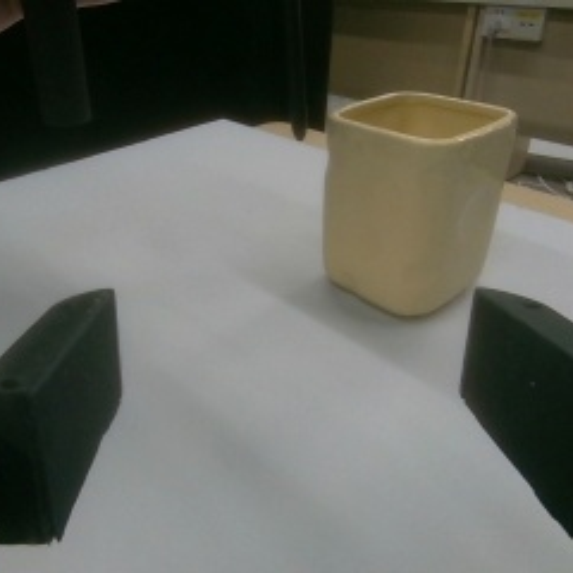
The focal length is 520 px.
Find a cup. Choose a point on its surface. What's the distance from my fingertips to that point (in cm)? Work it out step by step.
Where the fingertips would meet: at (286, 316), depth ≈ 11.2 cm
Cup: at (419, 146), depth ≈ 25.3 cm
Forward = object depth - fingertip depth = 25.3 - 11.2 = 14.1 cm
Right of the fingertips ≈ 7.6 cm
Down from the fingertips ≈ -7.5 cm
Straight-line distance = sqrt(forward^2 + right^2 + down^2) = sqrt(14.1^2 + 7.6^2 + (-7.5)^2) = 17.7 cm
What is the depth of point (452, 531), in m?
0.21
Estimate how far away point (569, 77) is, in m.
1.36
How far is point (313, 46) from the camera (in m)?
1.32
